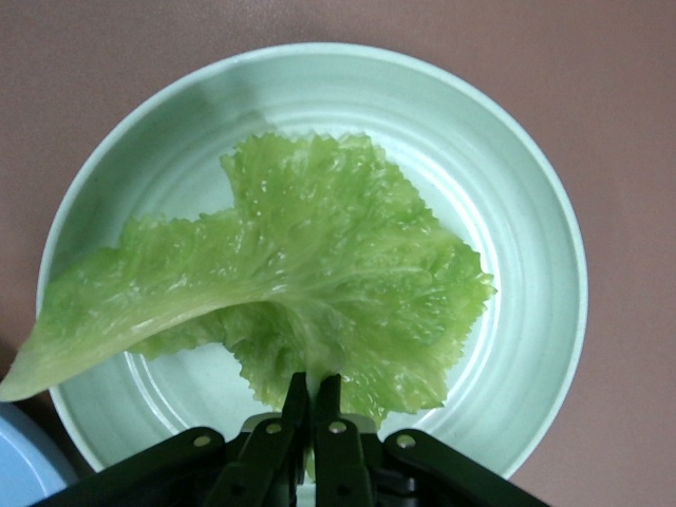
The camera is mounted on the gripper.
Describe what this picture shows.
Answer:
A black gripper is holding a green lettuce leaf over a pale green plate on a brownish surface, with part of a blue object at the lower left.
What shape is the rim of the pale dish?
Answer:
The rim is round.
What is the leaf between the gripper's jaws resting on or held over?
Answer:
A pale green plate
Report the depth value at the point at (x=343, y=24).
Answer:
Approximately 15.2 cm.
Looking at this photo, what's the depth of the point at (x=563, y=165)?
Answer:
Estimated at 17.4 cm.
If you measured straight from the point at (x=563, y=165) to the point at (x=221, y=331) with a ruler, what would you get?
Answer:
I'd say 15.7 cm.
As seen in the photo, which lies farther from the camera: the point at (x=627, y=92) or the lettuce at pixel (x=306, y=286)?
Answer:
My answer is the point at (x=627, y=92).
